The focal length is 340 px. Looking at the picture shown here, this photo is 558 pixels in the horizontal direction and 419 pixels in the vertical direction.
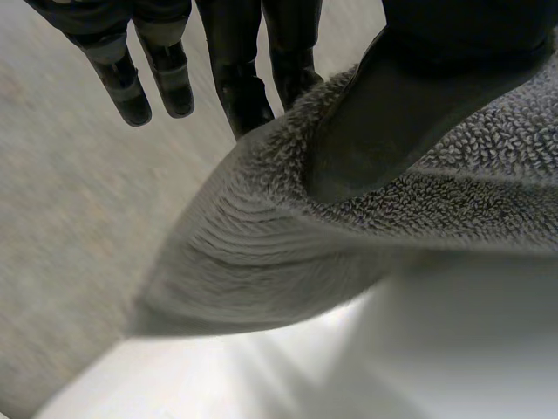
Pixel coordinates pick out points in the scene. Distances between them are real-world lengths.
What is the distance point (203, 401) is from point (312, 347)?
0.124 m

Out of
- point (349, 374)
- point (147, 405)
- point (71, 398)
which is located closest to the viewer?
point (349, 374)

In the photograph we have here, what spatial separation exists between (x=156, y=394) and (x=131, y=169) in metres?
0.352

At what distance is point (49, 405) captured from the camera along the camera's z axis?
542mm

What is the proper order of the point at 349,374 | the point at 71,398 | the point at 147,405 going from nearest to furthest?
the point at 349,374 < the point at 147,405 < the point at 71,398

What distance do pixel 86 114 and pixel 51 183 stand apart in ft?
0.398

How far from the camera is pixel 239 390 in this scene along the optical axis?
0.333 m

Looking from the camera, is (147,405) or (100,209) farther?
(100,209)

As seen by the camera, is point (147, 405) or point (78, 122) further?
point (78, 122)

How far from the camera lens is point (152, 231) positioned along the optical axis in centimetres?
59.6

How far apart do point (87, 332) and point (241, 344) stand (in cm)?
33.8

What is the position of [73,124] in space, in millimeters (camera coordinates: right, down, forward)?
(-323, -138, 532)

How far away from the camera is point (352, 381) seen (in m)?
0.285

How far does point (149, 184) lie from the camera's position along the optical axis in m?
0.587

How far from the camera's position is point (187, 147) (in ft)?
1.991

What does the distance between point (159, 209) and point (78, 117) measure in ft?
0.626

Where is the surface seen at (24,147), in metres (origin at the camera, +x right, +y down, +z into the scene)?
(-0.383, -0.098, 0.510)

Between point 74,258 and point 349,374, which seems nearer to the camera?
point 349,374

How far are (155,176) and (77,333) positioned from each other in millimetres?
291

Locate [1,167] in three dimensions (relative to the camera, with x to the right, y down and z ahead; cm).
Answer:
(-41.1, -6.7, 50.0)

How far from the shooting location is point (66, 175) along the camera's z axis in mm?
535

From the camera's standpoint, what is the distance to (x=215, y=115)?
62.3 cm

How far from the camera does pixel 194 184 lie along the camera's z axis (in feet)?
2.034
